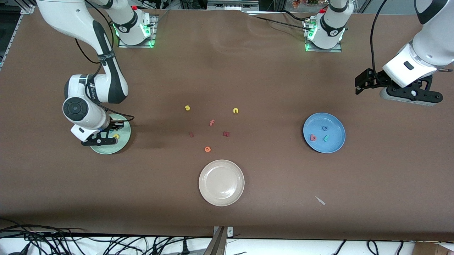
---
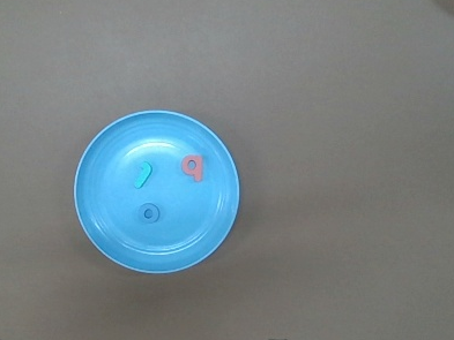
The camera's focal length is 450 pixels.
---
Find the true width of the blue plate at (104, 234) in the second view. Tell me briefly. The blue plate at (104, 234) in the second view: about 19.7 cm.
